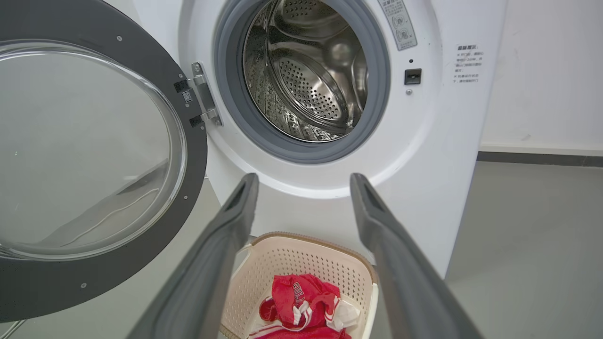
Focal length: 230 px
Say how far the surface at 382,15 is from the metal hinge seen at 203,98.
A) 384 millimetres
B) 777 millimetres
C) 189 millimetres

A)

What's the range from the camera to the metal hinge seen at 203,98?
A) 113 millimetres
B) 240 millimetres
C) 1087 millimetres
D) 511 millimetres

D)

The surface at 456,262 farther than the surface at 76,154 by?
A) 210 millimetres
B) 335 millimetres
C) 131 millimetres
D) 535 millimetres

A)

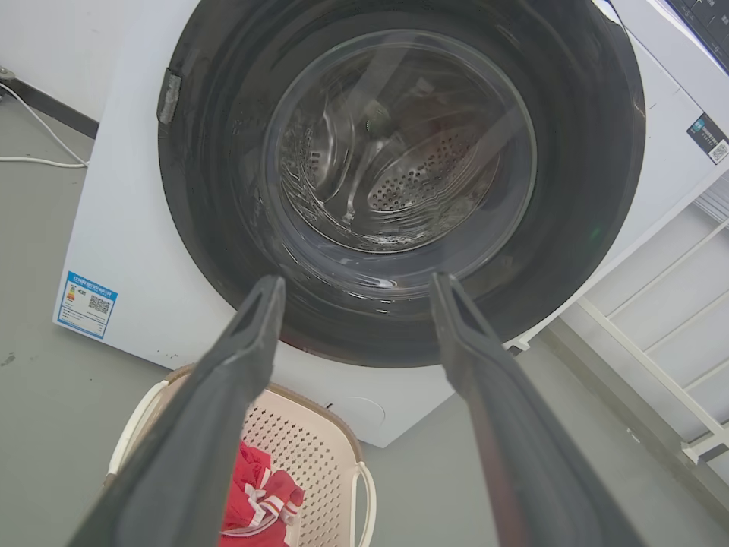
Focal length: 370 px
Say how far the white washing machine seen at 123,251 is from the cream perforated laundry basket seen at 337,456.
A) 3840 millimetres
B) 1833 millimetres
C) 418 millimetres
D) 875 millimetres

C)

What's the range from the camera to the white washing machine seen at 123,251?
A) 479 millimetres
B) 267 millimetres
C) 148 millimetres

A)

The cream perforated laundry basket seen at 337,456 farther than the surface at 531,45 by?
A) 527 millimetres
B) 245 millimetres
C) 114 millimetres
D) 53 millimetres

B)

